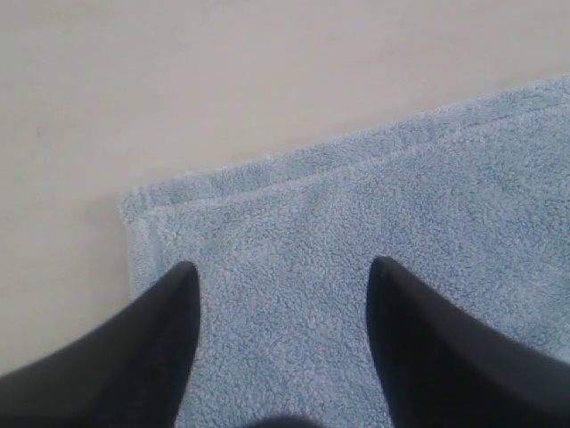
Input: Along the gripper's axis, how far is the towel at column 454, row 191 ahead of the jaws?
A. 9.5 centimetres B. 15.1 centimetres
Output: B
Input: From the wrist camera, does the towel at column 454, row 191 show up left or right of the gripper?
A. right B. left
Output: A
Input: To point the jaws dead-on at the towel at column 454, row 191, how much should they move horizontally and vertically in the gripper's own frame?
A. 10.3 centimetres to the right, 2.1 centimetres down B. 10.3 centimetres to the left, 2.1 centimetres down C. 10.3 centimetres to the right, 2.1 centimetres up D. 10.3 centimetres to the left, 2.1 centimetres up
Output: A
